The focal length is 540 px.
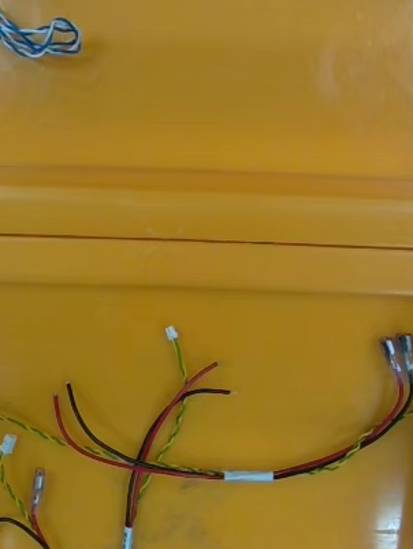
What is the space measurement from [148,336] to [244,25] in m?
0.135

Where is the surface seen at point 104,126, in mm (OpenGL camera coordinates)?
(-42, 60, -225)

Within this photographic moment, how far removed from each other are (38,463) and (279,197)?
0.585 feet

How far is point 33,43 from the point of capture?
0.702 feet

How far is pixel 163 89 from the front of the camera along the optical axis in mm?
222

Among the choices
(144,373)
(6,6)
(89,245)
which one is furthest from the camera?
(144,373)

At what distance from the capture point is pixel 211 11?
0.217 metres

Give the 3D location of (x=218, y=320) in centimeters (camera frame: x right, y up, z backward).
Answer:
(0.5, -2.1, -24.4)

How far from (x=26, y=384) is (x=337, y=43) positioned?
0.653 feet

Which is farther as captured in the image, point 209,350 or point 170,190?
point 209,350

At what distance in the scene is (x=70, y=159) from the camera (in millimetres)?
227

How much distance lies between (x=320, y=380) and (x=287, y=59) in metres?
0.140

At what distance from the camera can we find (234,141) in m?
0.227

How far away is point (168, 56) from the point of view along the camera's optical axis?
8.65 inches

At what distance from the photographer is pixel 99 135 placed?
22.5 cm

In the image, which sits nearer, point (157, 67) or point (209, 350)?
point (157, 67)

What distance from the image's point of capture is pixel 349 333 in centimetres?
24.8

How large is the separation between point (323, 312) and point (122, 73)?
0.133 metres

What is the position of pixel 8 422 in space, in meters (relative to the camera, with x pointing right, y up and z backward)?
(-0.095, -0.071, -0.251)

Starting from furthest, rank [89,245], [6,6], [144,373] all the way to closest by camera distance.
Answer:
1. [144,373]
2. [6,6]
3. [89,245]

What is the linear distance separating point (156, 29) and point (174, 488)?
20.7 centimetres

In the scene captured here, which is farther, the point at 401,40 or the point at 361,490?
the point at 361,490

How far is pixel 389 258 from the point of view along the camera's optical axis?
17.5 cm
